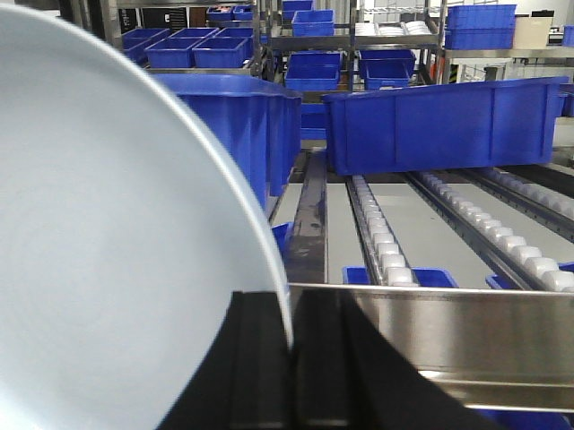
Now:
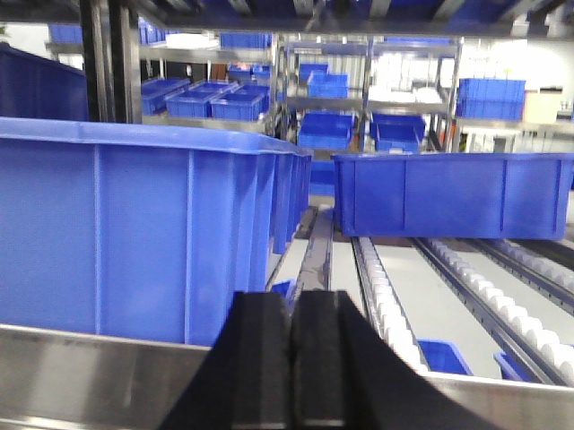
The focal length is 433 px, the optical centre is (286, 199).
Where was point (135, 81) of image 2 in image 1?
[116, 31]
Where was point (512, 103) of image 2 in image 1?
[502, 29]
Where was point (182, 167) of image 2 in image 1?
hidden
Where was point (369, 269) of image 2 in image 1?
[363, 204]
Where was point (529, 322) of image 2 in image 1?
[514, 240]
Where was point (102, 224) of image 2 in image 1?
hidden
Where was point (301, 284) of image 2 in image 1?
[299, 222]
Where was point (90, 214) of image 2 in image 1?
hidden
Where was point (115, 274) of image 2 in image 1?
hidden
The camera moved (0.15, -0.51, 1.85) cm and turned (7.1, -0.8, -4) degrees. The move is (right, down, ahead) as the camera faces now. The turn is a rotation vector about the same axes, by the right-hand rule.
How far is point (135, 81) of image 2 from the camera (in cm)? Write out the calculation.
In image 1: (116, 31)
Lens distortion: small
Without the rotation = (116, 31) rotated by (-7.1, 0.8, 4) degrees = (139, 80)
Disparity in x = 139 - 135 = 4 px, too small to triangulate
Depth by eye ≈ 100.9 cm
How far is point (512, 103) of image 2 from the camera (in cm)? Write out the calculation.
In image 1: (502, 29)
Lens distortion: small
Without the rotation = (502, 29) rotated by (-7.1, 0.8, 4) degrees = (511, 102)
Disparity in x = 511 - 512 = -1 px, too small to triangulate
Depth by eye ≈ 241.3 cm
